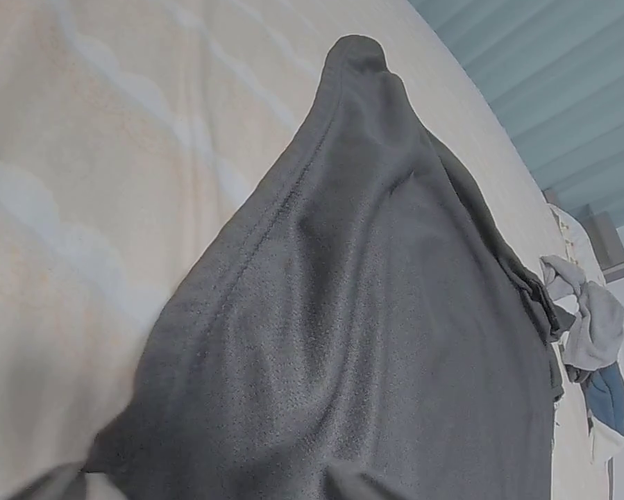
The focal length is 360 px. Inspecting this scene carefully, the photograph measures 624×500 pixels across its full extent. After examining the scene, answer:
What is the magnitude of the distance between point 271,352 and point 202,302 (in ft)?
0.10

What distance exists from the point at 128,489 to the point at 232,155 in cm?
13.7

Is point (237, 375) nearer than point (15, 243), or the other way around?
point (15, 243)

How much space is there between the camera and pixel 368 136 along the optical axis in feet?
0.75

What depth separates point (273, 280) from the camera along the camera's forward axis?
0.14 metres

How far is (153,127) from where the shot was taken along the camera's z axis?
133 mm

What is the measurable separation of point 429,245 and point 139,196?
0.20 m

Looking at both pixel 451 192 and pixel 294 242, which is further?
pixel 451 192

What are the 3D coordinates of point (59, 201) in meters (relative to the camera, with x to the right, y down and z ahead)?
(-0.077, -0.017, 0.093)

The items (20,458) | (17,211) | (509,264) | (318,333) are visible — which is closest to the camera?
(20,458)

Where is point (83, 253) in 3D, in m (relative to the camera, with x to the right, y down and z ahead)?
(-0.068, 0.000, 0.093)

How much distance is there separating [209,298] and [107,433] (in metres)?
0.05

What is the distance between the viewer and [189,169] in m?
0.14

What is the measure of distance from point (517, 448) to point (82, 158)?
15.42 inches

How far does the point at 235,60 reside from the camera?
19.3 centimetres

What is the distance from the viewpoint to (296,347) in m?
0.13

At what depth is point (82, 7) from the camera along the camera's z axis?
12.9 cm

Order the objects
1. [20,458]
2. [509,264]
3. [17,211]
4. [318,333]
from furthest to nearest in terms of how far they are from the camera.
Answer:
[509,264], [318,333], [17,211], [20,458]

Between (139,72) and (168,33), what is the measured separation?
0.04 metres

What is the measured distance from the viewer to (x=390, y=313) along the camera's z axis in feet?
0.62

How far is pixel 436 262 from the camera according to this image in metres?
0.26

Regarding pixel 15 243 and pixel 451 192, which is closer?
pixel 15 243

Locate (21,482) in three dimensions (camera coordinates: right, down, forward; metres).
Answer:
(-0.071, 0.060, 0.060)
